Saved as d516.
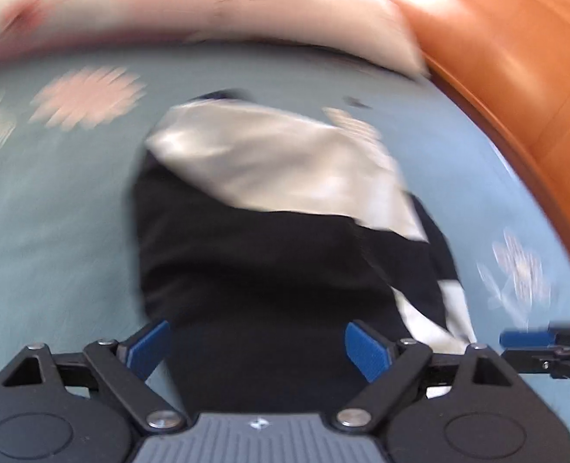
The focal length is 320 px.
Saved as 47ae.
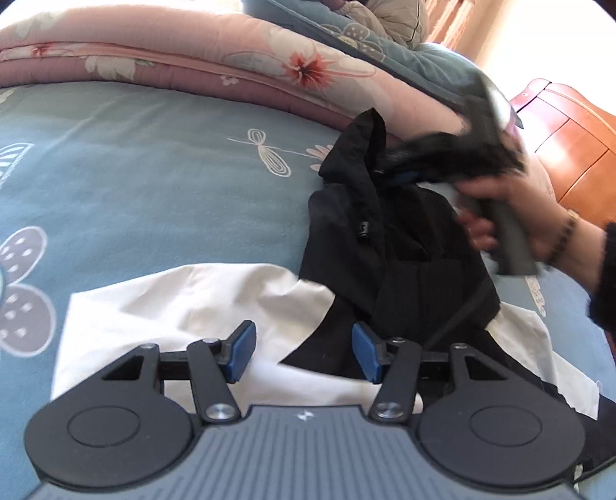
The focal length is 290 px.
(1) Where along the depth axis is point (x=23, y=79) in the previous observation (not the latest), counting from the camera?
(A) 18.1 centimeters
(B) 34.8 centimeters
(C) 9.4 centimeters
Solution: B
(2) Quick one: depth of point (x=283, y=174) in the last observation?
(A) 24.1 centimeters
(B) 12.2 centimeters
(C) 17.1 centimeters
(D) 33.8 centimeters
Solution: D
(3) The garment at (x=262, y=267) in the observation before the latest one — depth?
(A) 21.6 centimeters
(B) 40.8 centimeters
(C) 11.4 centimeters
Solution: A
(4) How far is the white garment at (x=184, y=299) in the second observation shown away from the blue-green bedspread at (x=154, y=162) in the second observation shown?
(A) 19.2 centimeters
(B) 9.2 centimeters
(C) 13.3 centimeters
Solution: A
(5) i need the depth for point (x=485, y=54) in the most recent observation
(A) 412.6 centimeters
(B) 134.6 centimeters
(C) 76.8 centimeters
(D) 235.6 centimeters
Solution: B
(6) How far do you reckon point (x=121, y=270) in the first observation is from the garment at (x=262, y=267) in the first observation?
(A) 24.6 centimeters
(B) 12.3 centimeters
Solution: B
